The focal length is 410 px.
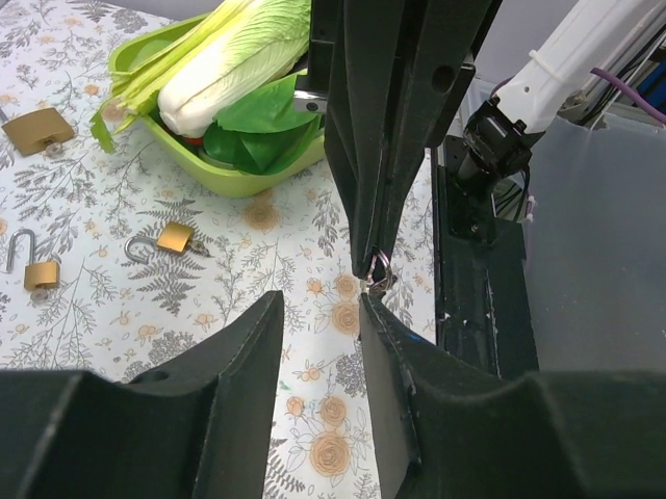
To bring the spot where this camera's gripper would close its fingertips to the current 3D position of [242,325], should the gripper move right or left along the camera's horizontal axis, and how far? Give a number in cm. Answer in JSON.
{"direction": "left", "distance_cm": 2.0}

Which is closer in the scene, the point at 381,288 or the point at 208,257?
the point at 381,288

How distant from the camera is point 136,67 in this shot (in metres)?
0.465

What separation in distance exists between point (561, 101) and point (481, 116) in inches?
3.48

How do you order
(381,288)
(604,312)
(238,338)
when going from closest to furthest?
1. (238,338)
2. (381,288)
3. (604,312)

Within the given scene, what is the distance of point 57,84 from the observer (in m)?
0.574

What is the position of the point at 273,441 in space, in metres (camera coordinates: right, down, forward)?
(-0.050, 0.183, 0.395)

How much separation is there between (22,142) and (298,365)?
436mm

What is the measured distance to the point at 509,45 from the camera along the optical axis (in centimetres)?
72.7

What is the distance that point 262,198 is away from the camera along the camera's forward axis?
0.541 metres

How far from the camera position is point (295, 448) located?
0.396 m

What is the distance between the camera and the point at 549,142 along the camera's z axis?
725 mm

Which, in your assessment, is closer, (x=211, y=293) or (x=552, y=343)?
(x=211, y=293)

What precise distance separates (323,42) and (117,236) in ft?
1.303

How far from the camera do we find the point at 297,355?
443 millimetres

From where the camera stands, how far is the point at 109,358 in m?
0.406

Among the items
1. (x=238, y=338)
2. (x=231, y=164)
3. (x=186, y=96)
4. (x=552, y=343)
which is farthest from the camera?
(x=552, y=343)

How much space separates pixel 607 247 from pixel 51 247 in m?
0.757

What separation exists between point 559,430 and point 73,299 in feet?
1.602

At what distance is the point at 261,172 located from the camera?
0.441 metres

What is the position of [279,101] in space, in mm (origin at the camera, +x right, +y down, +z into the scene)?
(-48, -161, 432)

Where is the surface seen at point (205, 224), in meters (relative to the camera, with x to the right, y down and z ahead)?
(-0.148, -0.036, 0.505)

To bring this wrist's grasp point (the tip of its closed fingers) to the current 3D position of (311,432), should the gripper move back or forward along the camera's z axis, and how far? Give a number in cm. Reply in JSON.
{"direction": "forward", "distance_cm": 25.6}

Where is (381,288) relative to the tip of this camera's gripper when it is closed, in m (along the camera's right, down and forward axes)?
(0.025, -0.003, 0.023)

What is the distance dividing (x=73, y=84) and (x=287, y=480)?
0.595 metres

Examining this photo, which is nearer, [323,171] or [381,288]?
[381,288]

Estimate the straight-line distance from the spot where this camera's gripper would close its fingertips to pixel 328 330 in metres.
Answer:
0.322
